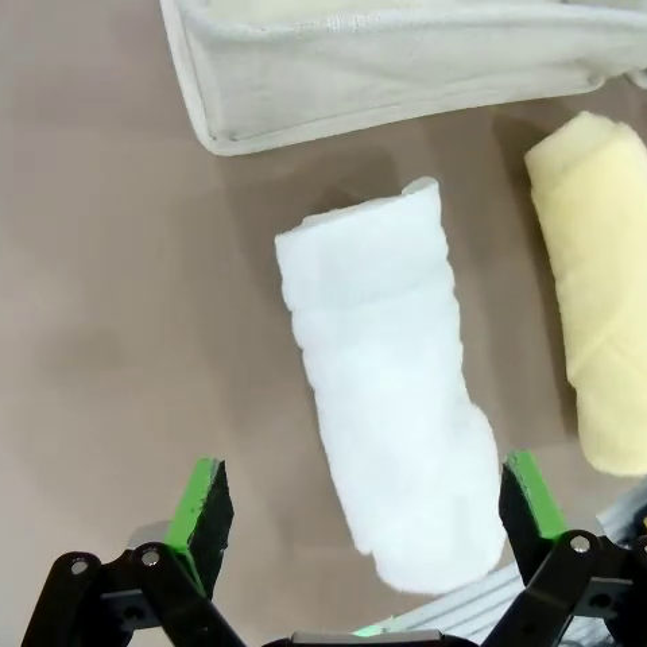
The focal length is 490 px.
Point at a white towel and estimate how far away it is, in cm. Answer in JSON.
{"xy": [365, 270], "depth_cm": 20.8}
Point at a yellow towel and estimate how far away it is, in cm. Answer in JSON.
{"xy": [596, 194], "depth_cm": 23.6}
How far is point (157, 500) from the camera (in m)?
0.264
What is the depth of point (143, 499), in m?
0.262
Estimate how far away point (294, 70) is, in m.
0.156
